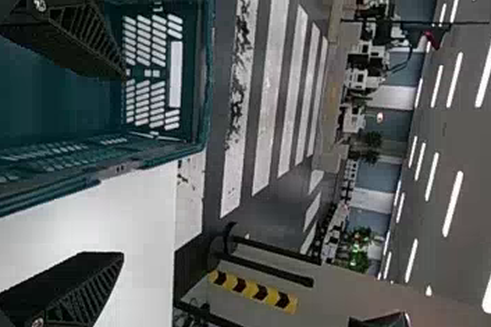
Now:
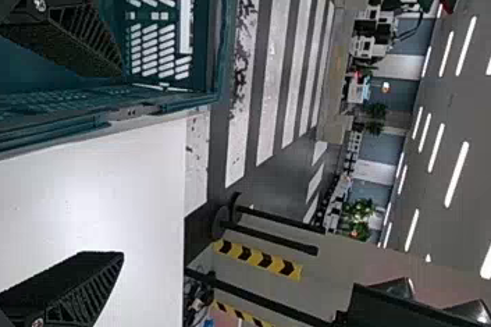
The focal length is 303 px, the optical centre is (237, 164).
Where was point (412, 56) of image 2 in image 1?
[405, 87]
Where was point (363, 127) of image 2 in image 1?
[359, 155]
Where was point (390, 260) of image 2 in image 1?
[388, 293]
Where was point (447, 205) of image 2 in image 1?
[445, 235]
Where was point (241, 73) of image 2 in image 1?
[237, 105]
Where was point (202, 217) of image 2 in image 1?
[196, 249]
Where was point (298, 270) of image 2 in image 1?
[294, 303]
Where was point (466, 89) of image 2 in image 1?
[458, 120]
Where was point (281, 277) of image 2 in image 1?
[277, 310]
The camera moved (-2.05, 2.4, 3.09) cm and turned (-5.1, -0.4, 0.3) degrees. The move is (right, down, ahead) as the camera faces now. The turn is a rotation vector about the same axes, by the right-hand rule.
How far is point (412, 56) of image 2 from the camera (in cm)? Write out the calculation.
In image 1: (405, 87)
Lens distortion: small
Corrected for the turn = (405, 87) rotated by (5.1, 0.4, -0.3) degrees = (412, 56)
Shift in x = 412 - 412 = 0 px, too small to triangulate
Depth by eye ≈ 1291.2 cm
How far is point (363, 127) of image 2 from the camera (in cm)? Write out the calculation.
In image 1: (359, 155)
Lens distortion: small
Corrected for the turn = (359, 155) rotated by (5.1, 0.4, -0.3) degrees = (362, 127)
Shift in x = 362 - 363 = -1 px, too small to triangulate
Depth by eye ≈ 1410.0 cm
